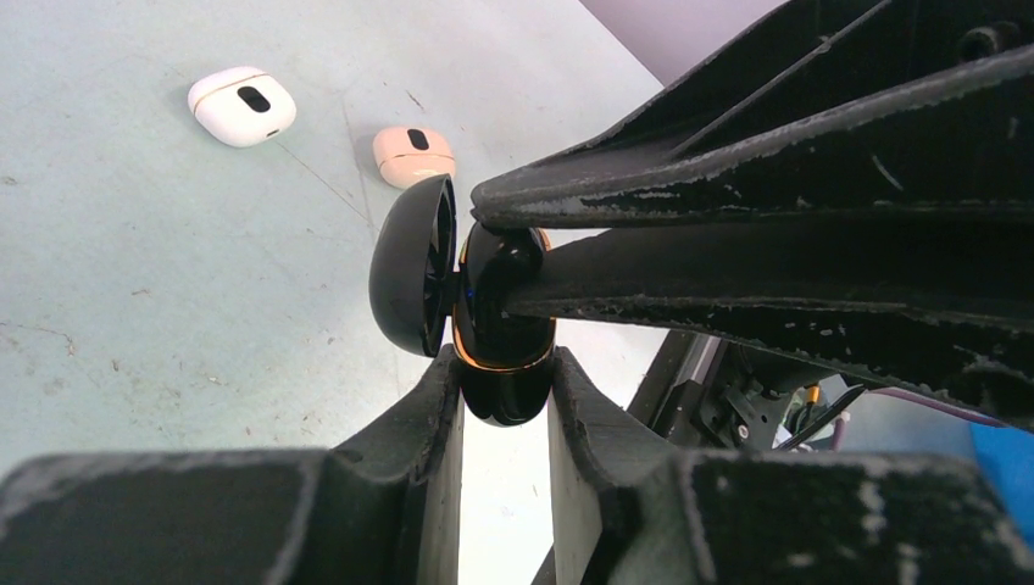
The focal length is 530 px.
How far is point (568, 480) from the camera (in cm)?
8.8
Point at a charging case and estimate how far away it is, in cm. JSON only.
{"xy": [242, 104], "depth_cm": 29.5}
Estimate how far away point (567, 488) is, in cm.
9.2
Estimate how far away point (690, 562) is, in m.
0.04
